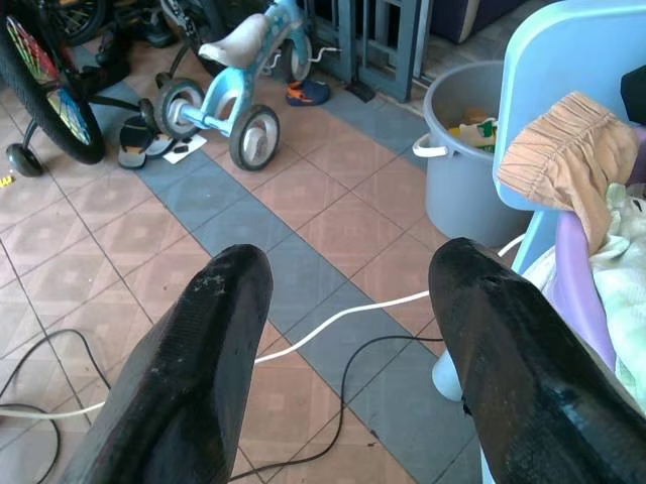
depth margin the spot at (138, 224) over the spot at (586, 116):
790 mm.
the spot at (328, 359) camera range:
836 mm.
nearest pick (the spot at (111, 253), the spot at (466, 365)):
The spot at (466, 365).
